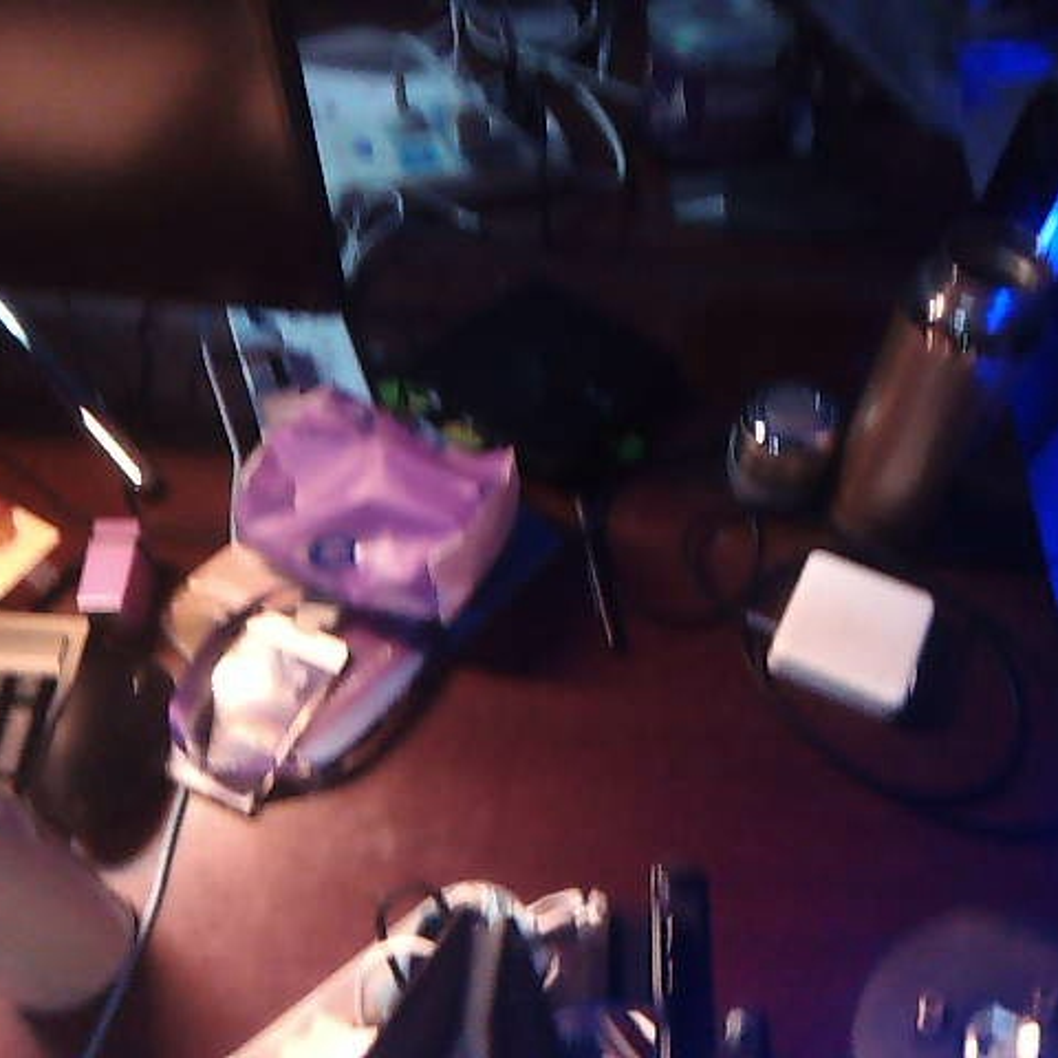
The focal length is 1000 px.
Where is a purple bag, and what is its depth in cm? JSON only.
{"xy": [380, 516], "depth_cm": 54.5}
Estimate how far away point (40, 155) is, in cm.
48.1
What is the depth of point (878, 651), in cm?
57.9
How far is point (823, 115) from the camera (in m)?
0.861
